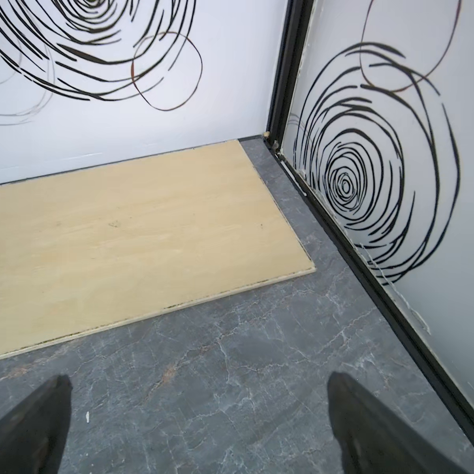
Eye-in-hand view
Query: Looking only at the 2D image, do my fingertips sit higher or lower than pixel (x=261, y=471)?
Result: Higher.
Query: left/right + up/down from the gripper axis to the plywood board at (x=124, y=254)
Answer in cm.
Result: Left: 10.9 cm, down: 9.7 cm.
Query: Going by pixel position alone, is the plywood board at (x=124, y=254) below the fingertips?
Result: No.
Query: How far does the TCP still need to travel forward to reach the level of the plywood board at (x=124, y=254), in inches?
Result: 10.1 in.
